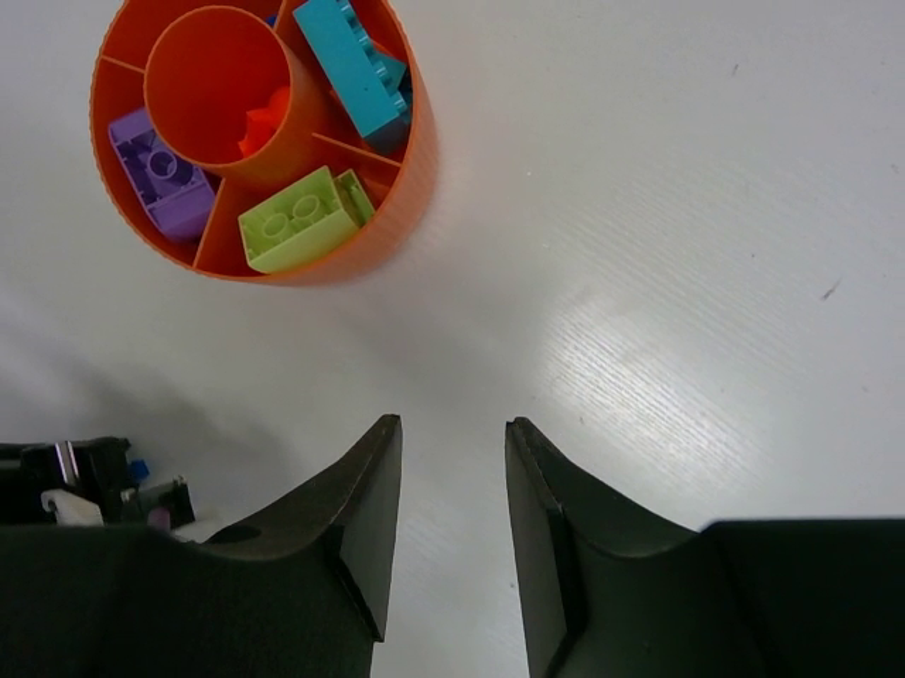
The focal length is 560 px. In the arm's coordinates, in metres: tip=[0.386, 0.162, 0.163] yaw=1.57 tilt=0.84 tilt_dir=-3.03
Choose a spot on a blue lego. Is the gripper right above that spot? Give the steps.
Blue lego: at (365, 76)
Where the gripper would land: (492, 375)
Error right in the picture ≈ -0.048 m
Error up in the picture ≈ 0.135 m
Picture right, in the arm's axes = (cos(yaw), sin(yaw)) = (cos(1.57), sin(1.57)) = (0.001, 1.000)
Picture up, in the arm's axes = (-sin(yaw), cos(yaw)) = (-1.000, 0.001)
Move = error right × picture right + error up × picture up = -0.048 × (0.001, 1.000) + 0.135 × (-1.000, 0.001) = (-0.135, -0.048) m
New position = tip + move = (0.386, 0.162) + (-0.135, -0.048) = (0.251, 0.114) m
Length of the move = √((-0.135)² + (-0.048)²) = 0.143 m
Lined up (within 0.02 m)? 0.143 ≥ 0.02, so no
